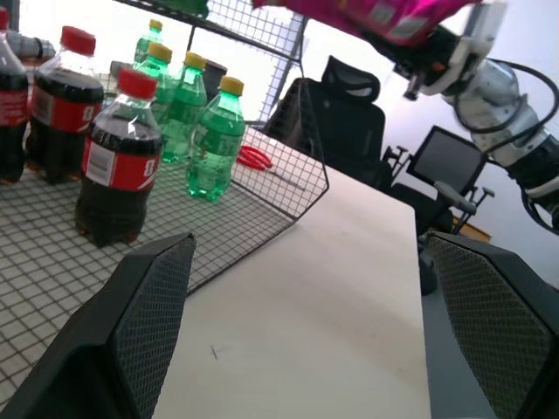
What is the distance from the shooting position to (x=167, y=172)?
483 mm

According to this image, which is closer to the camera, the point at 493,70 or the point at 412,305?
the point at 493,70

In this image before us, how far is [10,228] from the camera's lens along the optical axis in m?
0.287

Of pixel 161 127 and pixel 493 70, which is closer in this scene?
pixel 493 70

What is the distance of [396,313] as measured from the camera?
0.405 m

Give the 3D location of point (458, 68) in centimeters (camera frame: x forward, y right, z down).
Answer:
(34.5, 18.1, -14.7)

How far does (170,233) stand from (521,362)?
34.1 cm

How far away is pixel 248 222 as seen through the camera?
1.485 feet

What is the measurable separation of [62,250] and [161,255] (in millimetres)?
264

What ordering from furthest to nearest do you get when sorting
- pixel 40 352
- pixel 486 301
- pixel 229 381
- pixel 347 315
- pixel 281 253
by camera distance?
1. pixel 281 253
2. pixel 347 315
3. pixel 229 381
4. pixel 40 352
5. pixel 486 301

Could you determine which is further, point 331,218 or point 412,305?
point 331,218

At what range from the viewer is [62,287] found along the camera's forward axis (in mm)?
258

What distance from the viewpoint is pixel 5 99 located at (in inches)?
10.86

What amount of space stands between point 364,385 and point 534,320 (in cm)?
26.2

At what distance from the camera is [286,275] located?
15.06 inches

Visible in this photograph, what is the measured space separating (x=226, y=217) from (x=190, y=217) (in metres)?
0.050

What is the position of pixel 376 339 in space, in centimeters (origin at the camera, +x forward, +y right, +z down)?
(35.0, 9.9, 12.9)

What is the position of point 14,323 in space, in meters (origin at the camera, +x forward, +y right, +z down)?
(0.221, -0.172, 0.072)

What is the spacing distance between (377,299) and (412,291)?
8.0 centimetres

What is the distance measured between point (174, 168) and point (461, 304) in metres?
0.474

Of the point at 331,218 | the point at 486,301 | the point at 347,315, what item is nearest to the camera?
the point at 486,301

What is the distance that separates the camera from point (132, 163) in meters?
0.276

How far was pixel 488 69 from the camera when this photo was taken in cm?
37.2
